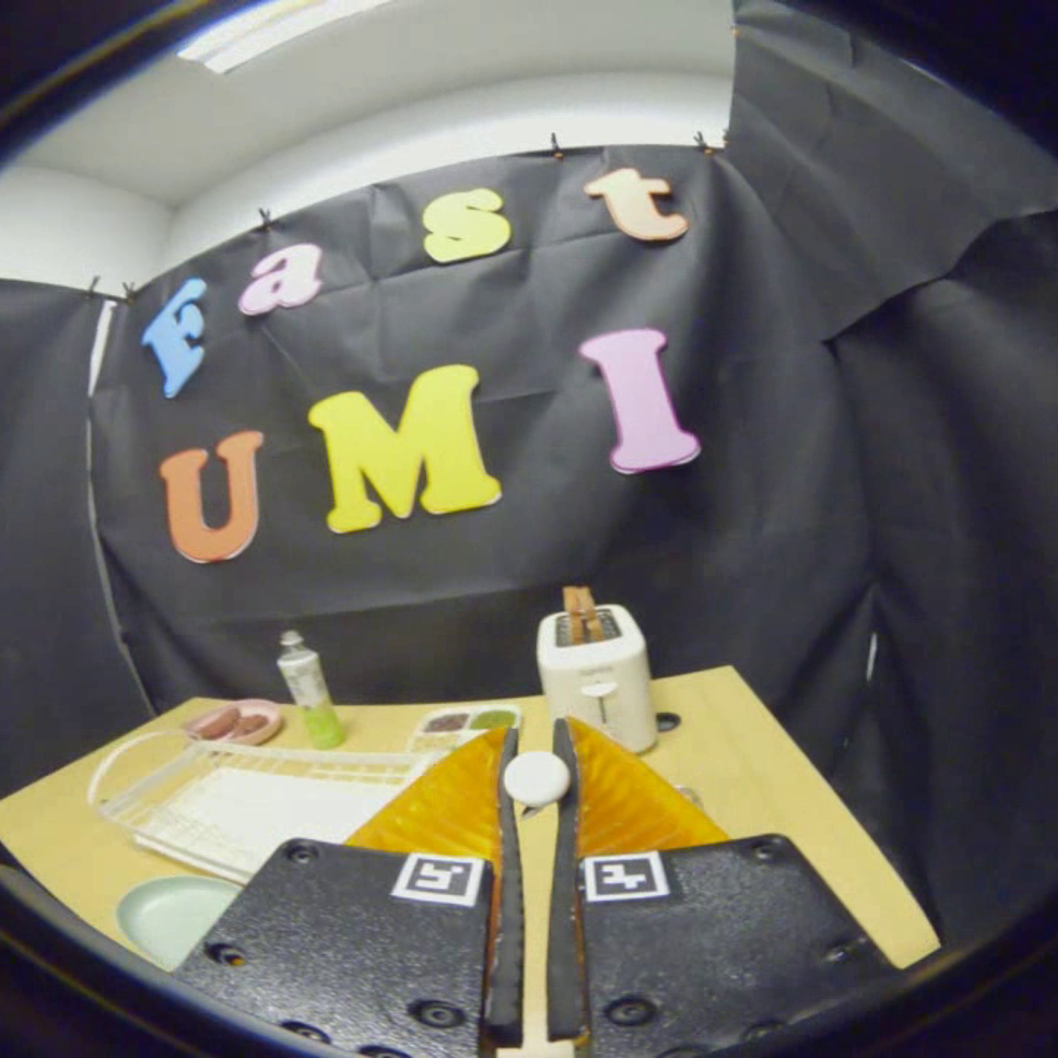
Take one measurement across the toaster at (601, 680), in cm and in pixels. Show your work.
Actual size ≈ 12.0 cm
Opposite edges: (543, 688), (648, 674)
Apparent size = √((648 - 543)² + (688 - 674)²) = 106 px
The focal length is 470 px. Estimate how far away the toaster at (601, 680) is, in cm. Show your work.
Distance = focal length × actual size / apparent size = 470 × 12.0 / 106 = 53.2 cm
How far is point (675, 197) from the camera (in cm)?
78.3
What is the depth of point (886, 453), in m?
0.668
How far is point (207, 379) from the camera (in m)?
0.840
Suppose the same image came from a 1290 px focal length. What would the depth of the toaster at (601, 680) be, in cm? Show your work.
Distance = focal length × actual size / apparent size = 1290 × 12.0 / 106 = 146.0 cm
